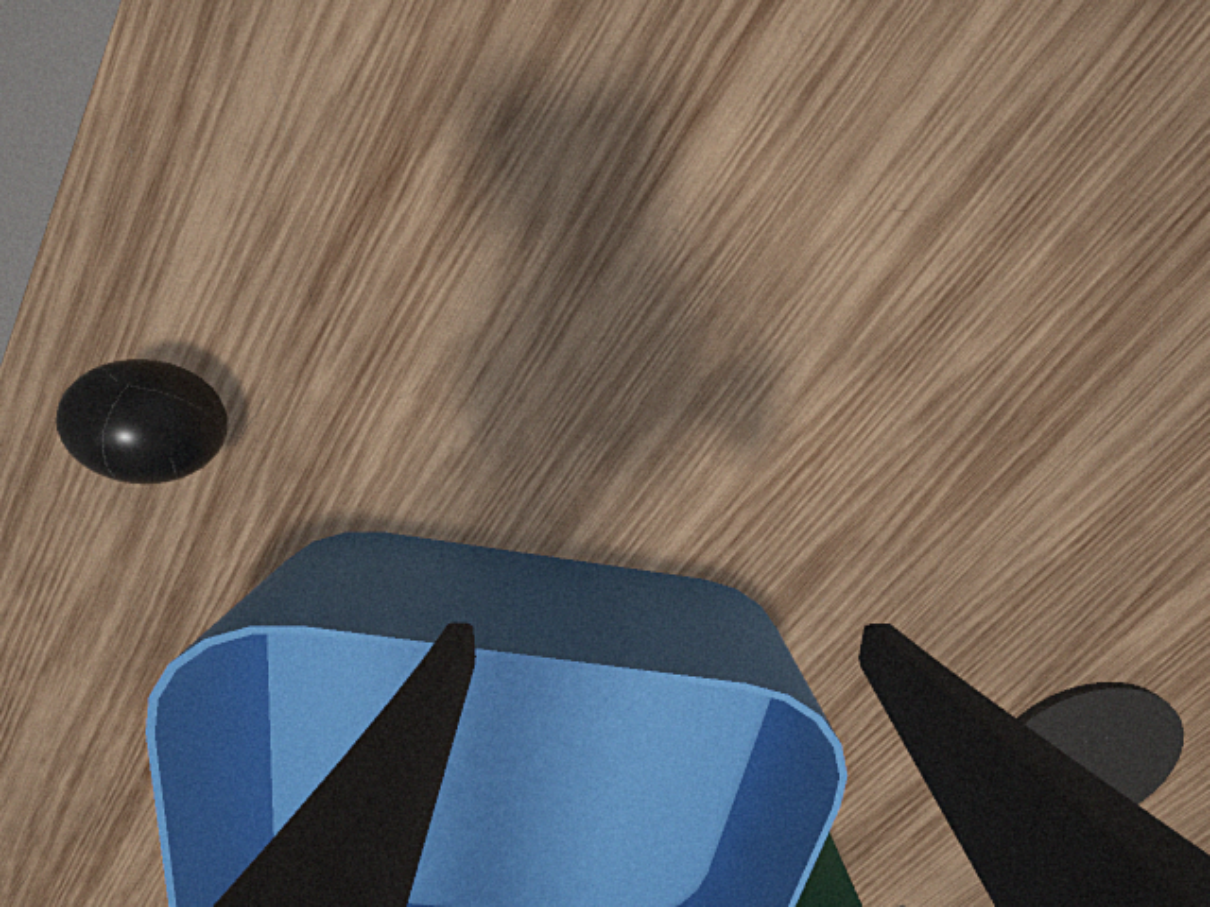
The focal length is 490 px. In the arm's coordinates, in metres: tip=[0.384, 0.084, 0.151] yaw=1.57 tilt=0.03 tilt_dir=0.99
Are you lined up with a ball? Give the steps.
Ball: pixel (142, 422)
Spot straight below the gripper: (631, 479)
Offset right in the image ~ -0.145 m
Offset up in the image ~ 0.033 m
Image right, in the arm's axes = (cos(yaw), sin(yaw)) = (cos(1.57), sin(1.57)) = (0.001, 1.000)
Image up, in the arm's axes = (-sin(yaw), cos(yaw)) = (-1.000, 0.001)
Move = offset right * image right + offset up * image up = -0.145 * (0.001, 1.000) + 0.033 * (-1.000, 0.001) = (-0.033, -0.145) m
New position = tip + move = (0.384, 0.084) + (-0.033, -0.145) = (0.351, -0.061) m
Length of the move = sqrt((-0.033)**2 + (-0.145)**2) = 0.149 m
Lined up (within 0.02 m)? 0.149 >= 0.02, so no
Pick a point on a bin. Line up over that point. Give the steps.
Bin: pixel (528, 735)
Spot straight below the gripper: (631, 479)
Offset right in the image ~ -0.045 m
Offset up in the image ~ -0.124 m
Image right, in the arm's axes = (cos(yaw), sin(yaw)) = (cos(1.57), sin(1.57)) = (0.001, 1.000)
Image up, in the arm's axes = (-sin(yaw), cos(yaw)) = (-1.000, 0.001)
Move = offset right * image right + offset up * image up = -0.045 * (0.001, 1.000) + (-0.124) * (-1.000, 0.001) = (0.124, -0.045) m
New position = tip + move = (0.384, 0.084) + (0.124, -0.045) = (0.508, 0.039) m
Length of the move = sqrt(0.124**2 + (-0.045)**2) = 0.132 m
Already lined up (within 0.02 m)? 0.132 >= 0.02, so no
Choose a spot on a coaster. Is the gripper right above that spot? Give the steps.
Coaster: pixel (1112, 734)
Spot straight below the gripper: (631, 479)
Offset right in the image ~ 0.232 m
Offset up in the image ~ -0.131 m
Image right, in the arm's axes = (cos(yaw), sin(yaw)) = (cos(1.57), sin(1.57)) = (0.001, 1.000)
Image up, in the arm's axes = (-sin(yaw), cos(yaw)) = (-1.000, 0.001)
Move = offset right * image right + offset up * image up = 0.232 * (0.001, 1.000) + (-0.131) * (-1.000, 0.001) = (0.131, 0.232) m
New position = tip + move = (0.384, 0.084) + (0.131, 0.232) = (0.515, 0.316) m
Length of the move = sqrt(0.131**2 + 0.232**2) = 0.266 m
Lined up (within 0.02 m)? 0.266 >= 0.02, so no
